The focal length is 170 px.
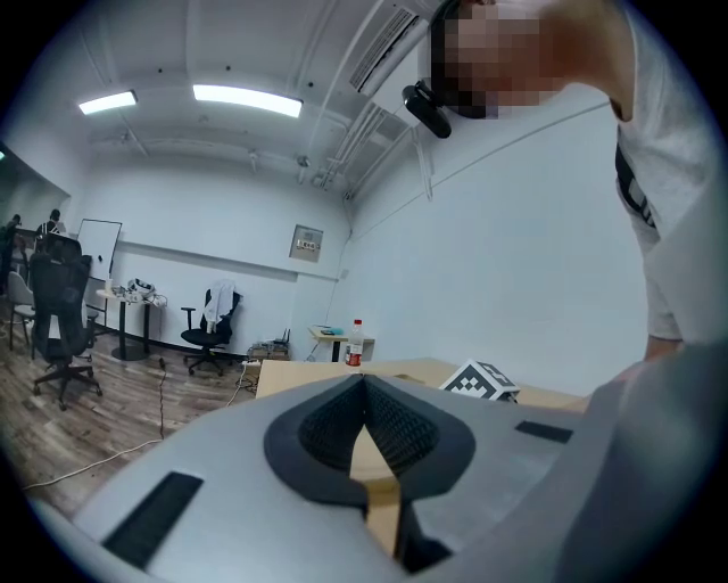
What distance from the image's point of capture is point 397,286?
1.578 m

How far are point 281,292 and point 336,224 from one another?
146.1cm

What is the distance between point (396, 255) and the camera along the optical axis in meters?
1.665

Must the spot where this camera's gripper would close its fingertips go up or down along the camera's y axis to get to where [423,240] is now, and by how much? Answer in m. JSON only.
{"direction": "up", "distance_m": 0.474}

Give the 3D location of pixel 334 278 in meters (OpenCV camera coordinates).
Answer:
(-0.473, -0.212, 2.834)

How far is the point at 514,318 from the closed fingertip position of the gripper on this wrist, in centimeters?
95.5

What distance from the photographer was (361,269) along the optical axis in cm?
229.7

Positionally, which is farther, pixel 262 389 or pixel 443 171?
pixel 443 171

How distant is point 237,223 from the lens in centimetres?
214.0

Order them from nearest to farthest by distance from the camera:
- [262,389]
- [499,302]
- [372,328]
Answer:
[262,389]
[499,302]
[372,328]

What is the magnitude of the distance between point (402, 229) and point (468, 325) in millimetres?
1123

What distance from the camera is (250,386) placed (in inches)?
62.76

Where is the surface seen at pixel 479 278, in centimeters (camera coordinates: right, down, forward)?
(68.6, -7.5, 90.1)

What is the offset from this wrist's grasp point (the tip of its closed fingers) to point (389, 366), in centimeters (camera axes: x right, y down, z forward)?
(13.0, 34.0, 74.1)

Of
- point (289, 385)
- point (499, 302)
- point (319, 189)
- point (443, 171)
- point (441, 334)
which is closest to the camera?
point (289, 385)

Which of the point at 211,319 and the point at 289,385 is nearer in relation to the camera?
the point at 289,385

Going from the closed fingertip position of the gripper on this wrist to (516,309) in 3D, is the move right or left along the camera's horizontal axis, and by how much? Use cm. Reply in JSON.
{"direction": "right", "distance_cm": 76.3}

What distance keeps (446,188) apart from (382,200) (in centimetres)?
105.3

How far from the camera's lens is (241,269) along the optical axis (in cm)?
224.3

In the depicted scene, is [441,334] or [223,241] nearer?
[441,334]

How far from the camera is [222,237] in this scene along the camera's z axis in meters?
2.047

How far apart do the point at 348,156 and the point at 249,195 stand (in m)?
1.633

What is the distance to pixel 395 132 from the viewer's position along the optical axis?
172.4 cm

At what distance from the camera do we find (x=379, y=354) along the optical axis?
65.02 inches

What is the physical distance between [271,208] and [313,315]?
1.843 m

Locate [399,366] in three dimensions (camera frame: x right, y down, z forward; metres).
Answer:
(0.194, 0.400, 0.860)

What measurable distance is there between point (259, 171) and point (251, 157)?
0.420 m
